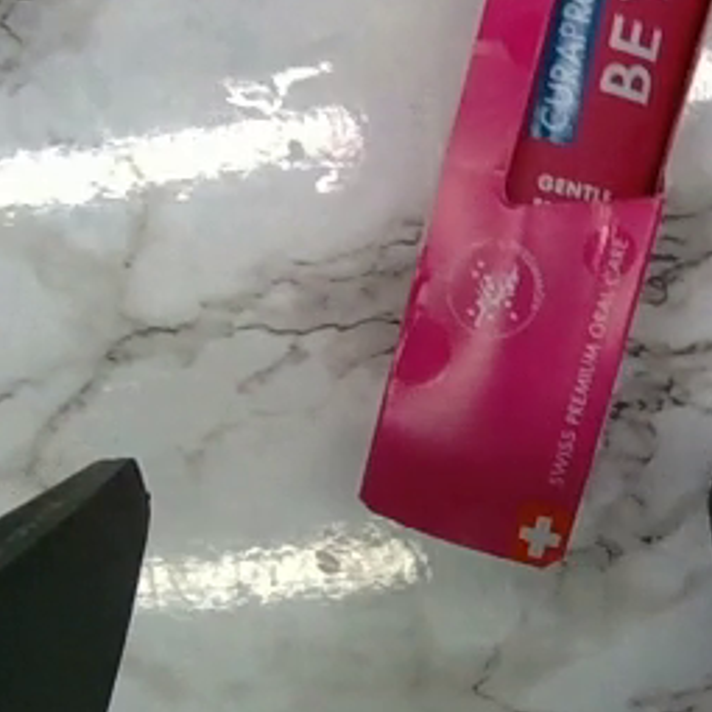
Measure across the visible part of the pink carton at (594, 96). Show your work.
True span ≈ 3.5 cm
Opposite edges: (471, 64), (674, 117)
Apparent span = √((674 - 471)² + (117 - 64)²) = 210 px
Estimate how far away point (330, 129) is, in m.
0.210
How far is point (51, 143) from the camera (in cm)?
21.5
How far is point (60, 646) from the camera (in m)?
0.121
